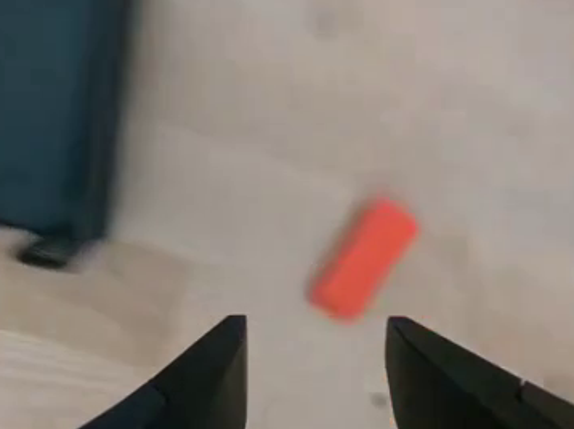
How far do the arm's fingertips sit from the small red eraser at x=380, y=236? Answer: Roughly 11.0 centimeters.
